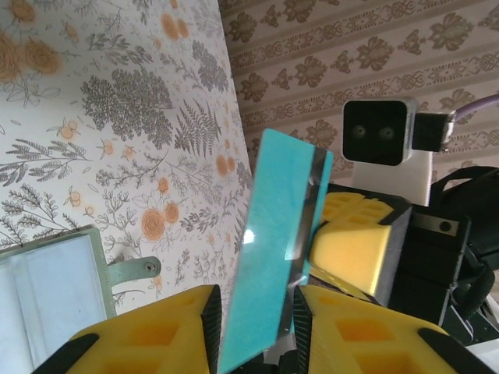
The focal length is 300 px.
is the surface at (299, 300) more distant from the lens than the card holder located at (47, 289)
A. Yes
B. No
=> B
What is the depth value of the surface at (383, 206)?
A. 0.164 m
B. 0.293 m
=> A
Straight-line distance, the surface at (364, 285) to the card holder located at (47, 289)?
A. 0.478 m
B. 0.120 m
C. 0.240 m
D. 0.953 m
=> C
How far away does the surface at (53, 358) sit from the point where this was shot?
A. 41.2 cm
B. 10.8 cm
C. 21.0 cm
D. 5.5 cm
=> D
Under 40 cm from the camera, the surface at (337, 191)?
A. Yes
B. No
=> A
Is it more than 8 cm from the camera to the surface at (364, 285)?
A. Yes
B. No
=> A
